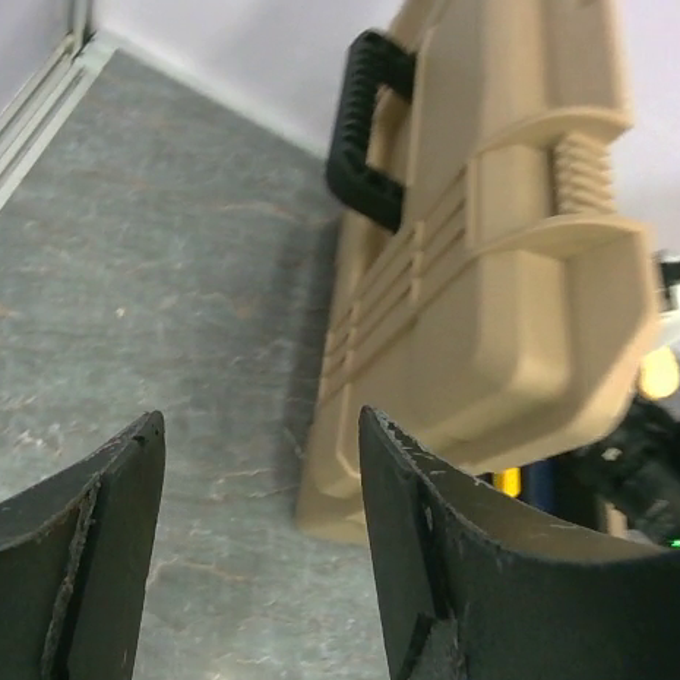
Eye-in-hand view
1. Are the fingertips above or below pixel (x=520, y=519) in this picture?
Above
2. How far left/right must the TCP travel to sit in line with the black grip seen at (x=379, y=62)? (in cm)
Right 7.4 cm
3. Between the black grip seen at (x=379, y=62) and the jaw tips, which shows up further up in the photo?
The black grip seen at (x=379, y=62)
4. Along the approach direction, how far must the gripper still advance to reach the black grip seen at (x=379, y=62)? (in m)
Approximately 0.299 m
